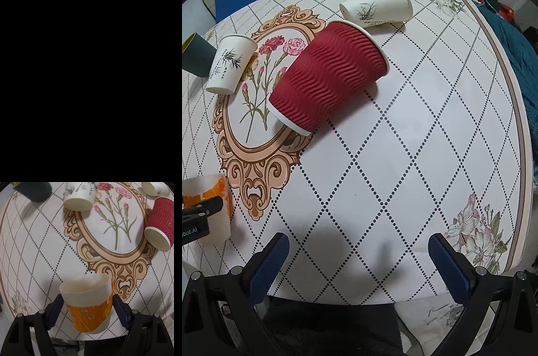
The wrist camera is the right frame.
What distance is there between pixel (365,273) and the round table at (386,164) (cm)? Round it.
Close to 13cm.
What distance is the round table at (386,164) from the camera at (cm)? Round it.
Roughly 17cm.
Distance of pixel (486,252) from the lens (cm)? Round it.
Its depth is about 17cm.
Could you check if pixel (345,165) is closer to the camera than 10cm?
no
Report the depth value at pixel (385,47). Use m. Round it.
The camera is 0.17m from pixel (385,47).
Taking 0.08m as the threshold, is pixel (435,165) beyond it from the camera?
yes
